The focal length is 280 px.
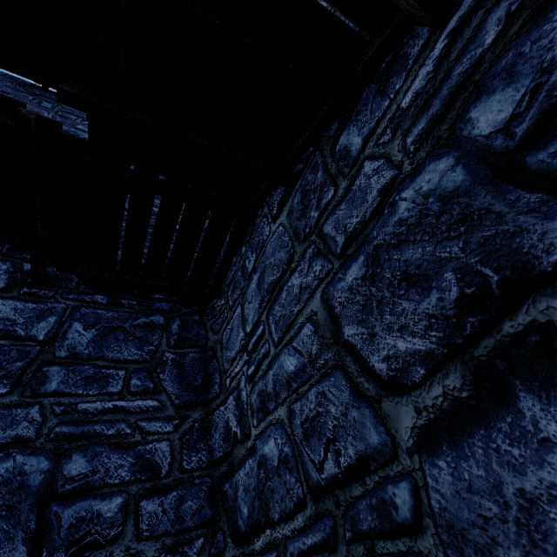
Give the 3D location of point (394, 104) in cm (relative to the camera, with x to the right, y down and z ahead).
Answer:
(67, -100, 160)

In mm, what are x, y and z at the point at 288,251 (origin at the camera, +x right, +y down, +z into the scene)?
(87, -232, 2432)

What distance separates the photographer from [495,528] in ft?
2.88

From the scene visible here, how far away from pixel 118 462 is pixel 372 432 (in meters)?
2.57

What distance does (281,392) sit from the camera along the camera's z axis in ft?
6.98

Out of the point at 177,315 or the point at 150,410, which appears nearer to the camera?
the point at 150,410

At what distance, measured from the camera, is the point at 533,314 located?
2.92ft

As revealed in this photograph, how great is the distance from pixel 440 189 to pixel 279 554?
7.77 ft

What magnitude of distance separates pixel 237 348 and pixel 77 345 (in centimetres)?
190

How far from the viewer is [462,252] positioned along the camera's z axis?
44.0 inches

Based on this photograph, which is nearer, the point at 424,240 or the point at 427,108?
the point at 424,240

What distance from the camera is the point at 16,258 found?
3729mm

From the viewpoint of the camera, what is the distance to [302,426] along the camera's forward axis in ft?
6.00

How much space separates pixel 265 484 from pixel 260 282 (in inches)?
66.6

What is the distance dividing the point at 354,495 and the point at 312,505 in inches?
15.3

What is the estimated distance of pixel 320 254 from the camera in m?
1.99

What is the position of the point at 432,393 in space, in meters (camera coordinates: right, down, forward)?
(0.62, 0.47, 1.12)

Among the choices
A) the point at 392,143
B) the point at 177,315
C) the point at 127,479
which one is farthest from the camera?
the point at 177,315

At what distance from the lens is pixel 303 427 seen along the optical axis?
182cm

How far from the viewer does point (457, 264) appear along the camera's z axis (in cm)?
113

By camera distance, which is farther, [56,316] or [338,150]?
[56,316]

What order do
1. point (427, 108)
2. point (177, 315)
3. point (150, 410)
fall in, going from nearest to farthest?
point (427, 108) < point (150, 410) < point (177, 315)

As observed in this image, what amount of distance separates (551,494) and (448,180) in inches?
44.4
